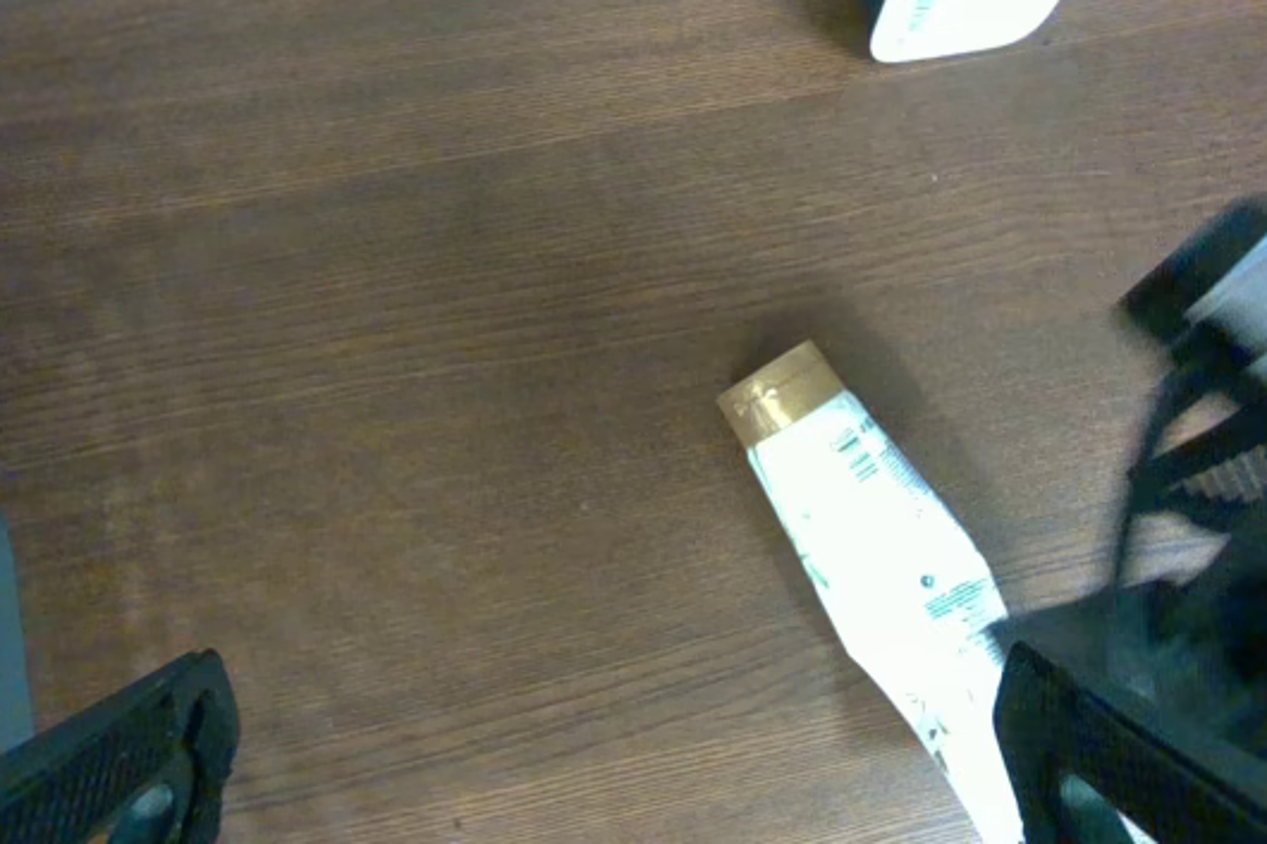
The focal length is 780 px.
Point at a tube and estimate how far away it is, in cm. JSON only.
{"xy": [897, 572], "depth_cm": 30.6}
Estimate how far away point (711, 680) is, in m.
0.335
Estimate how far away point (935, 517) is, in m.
0.311
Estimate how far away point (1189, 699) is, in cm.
17.2
